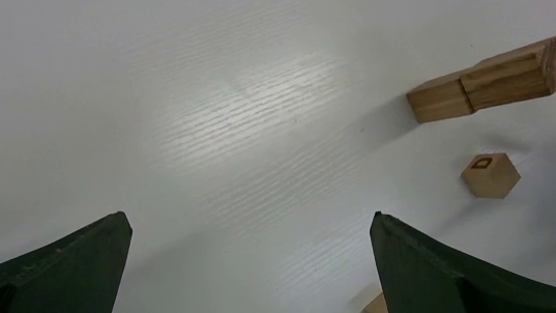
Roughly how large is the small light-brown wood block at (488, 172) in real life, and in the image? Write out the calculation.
Physical span ~ 4.5 cm
Endpoints: (477, 155), (504, 196)
Apparent span = sqrt((504 - 477)**2 + (196 - 155)**2) = 49 px
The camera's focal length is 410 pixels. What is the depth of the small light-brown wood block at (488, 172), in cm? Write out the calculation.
Depth = focal length * physical span / apparent span = 410 * 4.5 / 49 = 37.7 cm
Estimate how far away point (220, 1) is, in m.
0.299
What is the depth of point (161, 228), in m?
0.282
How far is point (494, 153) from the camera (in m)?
0.366
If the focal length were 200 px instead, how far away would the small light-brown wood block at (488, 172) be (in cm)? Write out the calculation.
Depth = focal length * physical span / apparent span = 200 * 4.5 / 49 = 18.4 cm
